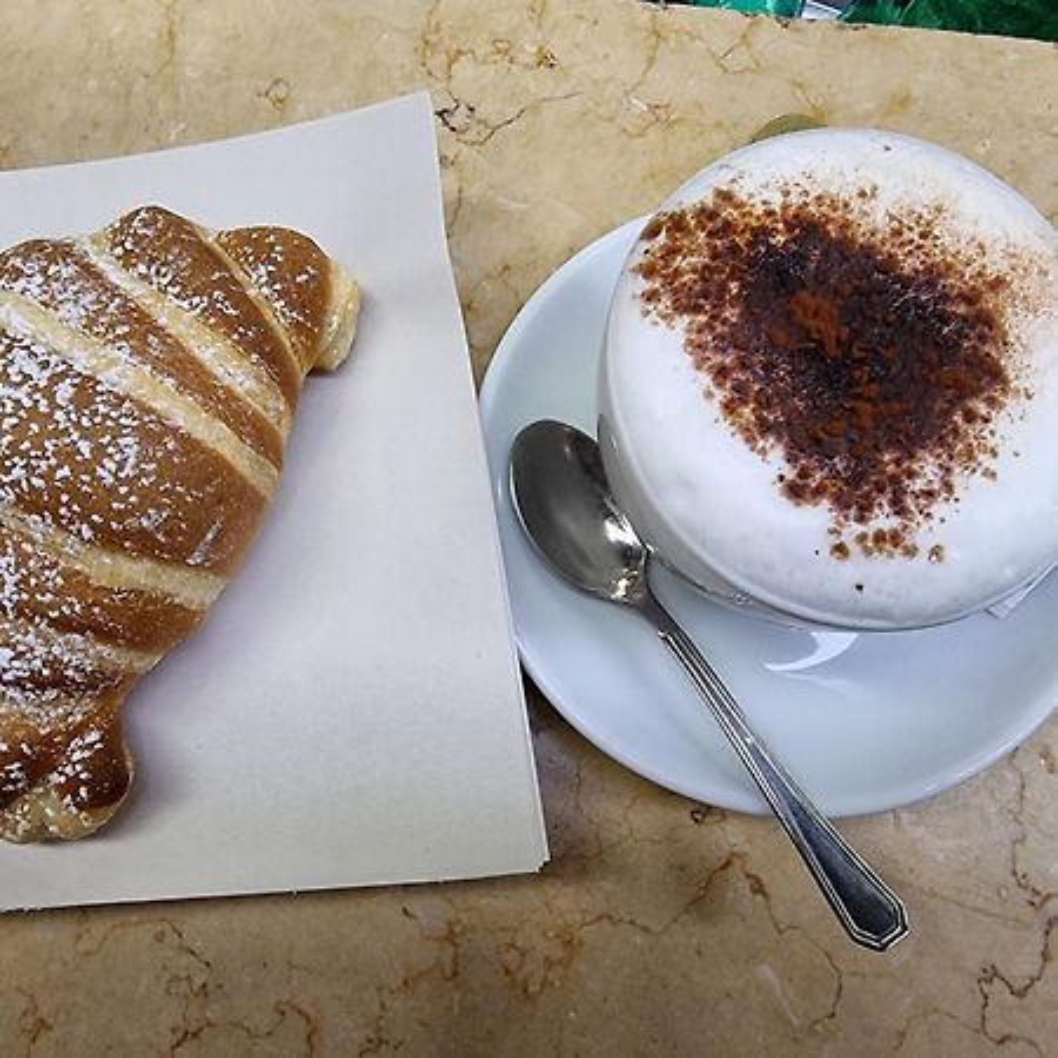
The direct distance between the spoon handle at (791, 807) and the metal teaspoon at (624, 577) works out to 60 mm.
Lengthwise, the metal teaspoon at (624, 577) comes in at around 134 mm.
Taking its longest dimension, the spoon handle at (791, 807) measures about 85 mm.
